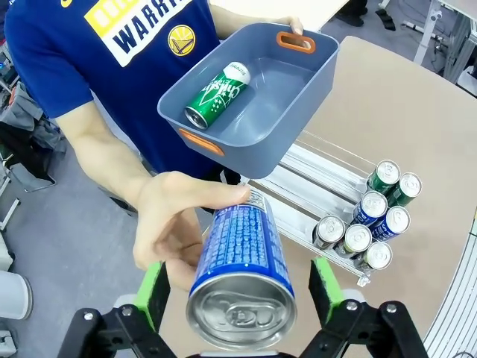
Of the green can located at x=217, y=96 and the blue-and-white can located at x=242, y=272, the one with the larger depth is the green can.
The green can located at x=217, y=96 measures 5.0 centimetres across.
